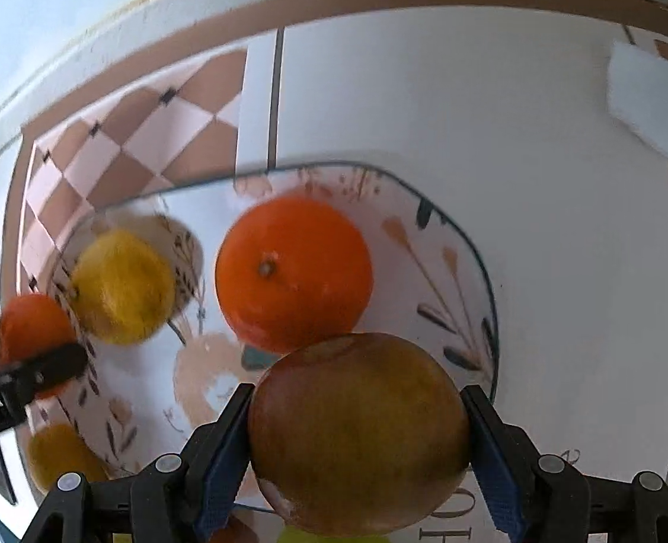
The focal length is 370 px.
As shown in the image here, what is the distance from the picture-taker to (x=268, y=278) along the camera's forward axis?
12.1 centimetres

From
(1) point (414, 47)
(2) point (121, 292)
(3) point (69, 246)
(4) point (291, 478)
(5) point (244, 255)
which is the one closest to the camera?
(4) point (291, 478)

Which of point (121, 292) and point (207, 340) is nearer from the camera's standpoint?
point (121, 292)

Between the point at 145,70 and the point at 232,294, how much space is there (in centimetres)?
21.8

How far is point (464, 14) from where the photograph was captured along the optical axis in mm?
164

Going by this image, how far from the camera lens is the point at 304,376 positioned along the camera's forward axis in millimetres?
86

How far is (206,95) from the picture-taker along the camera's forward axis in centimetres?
20.2

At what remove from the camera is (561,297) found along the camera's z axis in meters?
0.143

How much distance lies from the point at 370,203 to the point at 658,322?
156mm

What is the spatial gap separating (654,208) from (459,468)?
0.164m

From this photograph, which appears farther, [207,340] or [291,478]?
[207,340]

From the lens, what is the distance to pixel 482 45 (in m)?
0.161

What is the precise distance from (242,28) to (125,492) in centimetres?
25.4

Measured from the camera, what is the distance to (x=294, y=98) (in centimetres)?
18.5

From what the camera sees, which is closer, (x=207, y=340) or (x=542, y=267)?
(x=542, y=267)

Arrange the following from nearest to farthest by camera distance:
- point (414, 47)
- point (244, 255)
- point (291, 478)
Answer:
point (291, 478)
point (244, 255)
point (414, 47)

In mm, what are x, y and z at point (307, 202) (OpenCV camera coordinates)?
(-9, -25, 129)

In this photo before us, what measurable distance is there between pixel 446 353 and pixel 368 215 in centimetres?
6.5

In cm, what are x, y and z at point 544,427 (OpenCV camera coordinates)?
(9.9, 7.2, 14.0)

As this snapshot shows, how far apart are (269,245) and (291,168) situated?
0.047m

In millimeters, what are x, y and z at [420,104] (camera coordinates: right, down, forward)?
(42, -85, 167)

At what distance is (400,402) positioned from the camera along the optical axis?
0.260 ft

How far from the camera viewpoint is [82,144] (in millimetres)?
236
